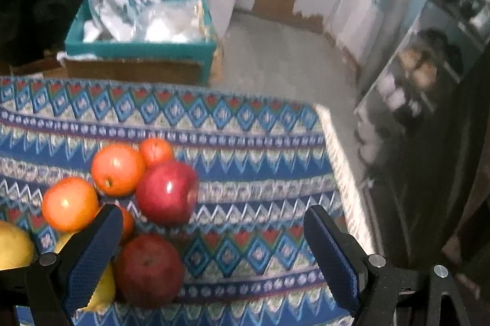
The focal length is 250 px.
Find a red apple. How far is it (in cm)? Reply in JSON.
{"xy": [167, 191], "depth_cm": 23.8}
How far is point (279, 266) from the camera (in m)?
0.267
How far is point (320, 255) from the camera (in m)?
0.089
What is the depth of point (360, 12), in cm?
130.2
